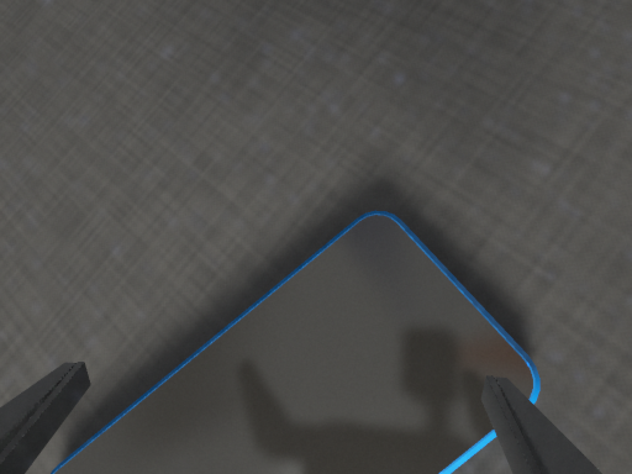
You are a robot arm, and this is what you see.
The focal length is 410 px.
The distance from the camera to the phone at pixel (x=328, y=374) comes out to 121 millimetres.
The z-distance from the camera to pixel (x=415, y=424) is 112 millimetres.
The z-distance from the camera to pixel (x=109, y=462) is 130 millimetres.
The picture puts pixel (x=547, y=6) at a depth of 145 millimetres.
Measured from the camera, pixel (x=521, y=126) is 136 millimetres away.
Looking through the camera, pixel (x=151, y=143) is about 172 millimetres away.
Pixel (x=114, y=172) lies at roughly 173 millimetres from the camera.
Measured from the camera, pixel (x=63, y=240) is 170 millimetres away.
